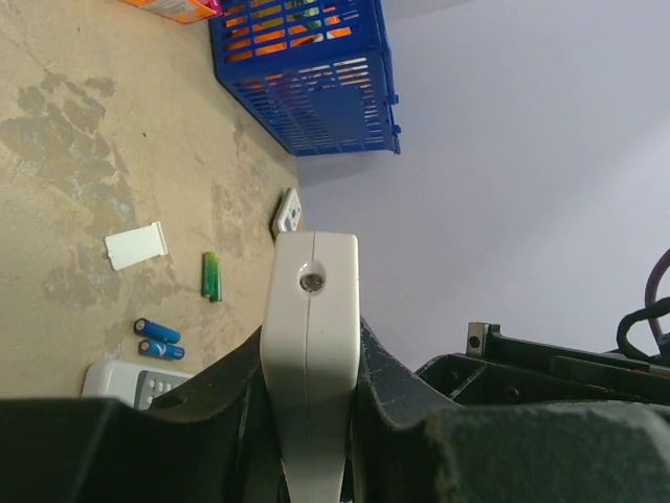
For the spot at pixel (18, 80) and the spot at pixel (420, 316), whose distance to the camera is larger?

The spot at pixel (420, 316)

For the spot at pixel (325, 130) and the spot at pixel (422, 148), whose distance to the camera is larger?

The spot at pixel (422, 148)

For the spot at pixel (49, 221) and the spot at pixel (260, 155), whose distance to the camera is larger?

The spot at pixel (260, 155)

